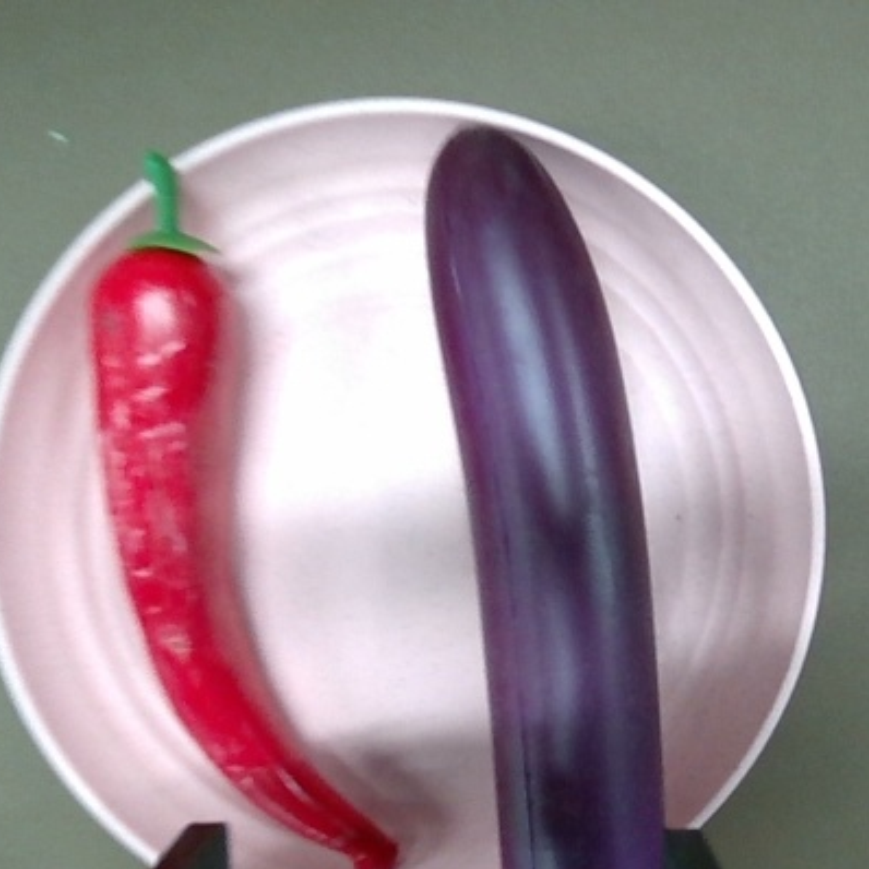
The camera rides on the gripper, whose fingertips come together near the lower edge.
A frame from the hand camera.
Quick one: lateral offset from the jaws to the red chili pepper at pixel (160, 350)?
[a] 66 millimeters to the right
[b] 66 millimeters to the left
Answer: b
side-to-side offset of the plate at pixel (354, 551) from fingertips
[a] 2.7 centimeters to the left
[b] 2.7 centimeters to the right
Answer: a
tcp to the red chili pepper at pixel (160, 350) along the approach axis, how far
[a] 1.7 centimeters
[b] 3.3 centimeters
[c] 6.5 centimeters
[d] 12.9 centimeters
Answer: b
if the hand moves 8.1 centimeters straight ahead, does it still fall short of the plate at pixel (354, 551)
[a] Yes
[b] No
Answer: b
